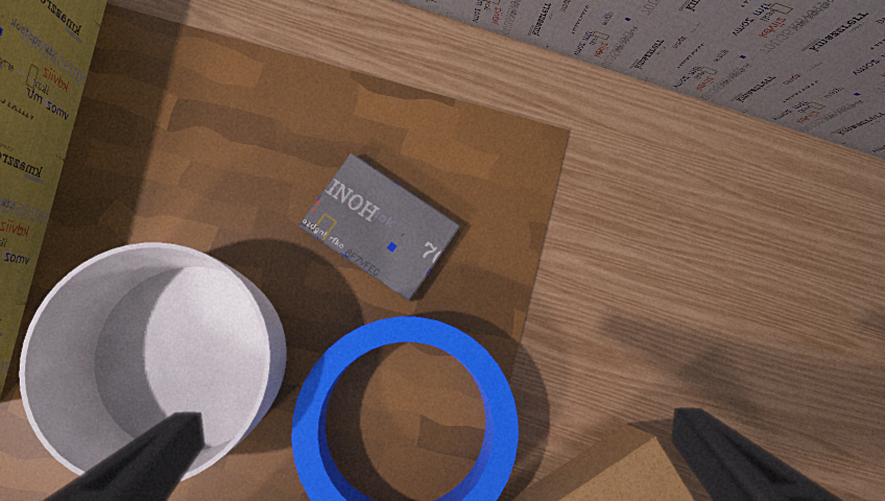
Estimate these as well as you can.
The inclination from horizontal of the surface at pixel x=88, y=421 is 86°.
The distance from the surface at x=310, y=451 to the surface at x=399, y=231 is 106 mm.
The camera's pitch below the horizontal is 81°.
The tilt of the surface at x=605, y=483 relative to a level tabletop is 0°.
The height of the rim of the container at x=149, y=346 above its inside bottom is 45 mm.
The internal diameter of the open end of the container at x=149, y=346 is 90 mm.
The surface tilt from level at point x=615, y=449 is 90°.
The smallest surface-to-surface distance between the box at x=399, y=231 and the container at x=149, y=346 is 34 mm.
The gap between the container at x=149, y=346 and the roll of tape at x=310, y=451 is 10 mm.
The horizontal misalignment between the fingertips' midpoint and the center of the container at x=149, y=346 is 106 mm.
